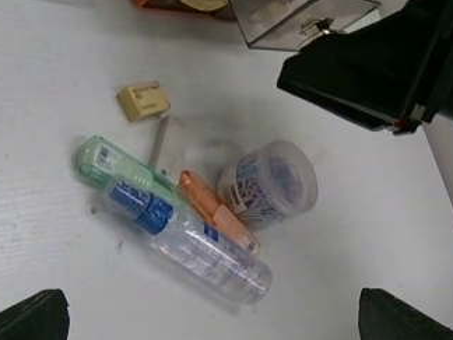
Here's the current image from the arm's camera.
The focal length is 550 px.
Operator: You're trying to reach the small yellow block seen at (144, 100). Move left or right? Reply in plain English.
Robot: Left, as far as I can tell.
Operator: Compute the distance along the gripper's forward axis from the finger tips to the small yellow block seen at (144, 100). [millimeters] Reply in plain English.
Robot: Estimated 233 millimeters.
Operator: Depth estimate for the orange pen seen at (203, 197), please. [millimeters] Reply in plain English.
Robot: It's roughly 395 millimeters from the lens.
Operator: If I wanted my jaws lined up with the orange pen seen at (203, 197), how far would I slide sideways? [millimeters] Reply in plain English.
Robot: 13 millimeters to the left or so.
